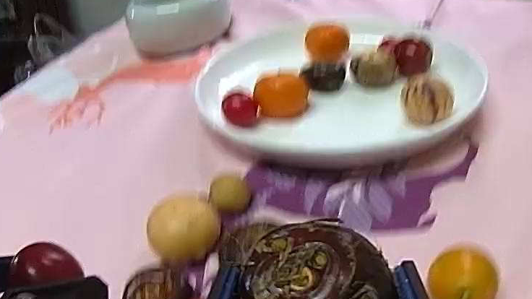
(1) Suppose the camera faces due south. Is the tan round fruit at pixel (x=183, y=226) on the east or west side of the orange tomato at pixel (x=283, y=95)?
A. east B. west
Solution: A. east
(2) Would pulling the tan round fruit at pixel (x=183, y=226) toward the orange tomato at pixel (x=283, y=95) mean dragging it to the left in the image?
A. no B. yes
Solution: A. no
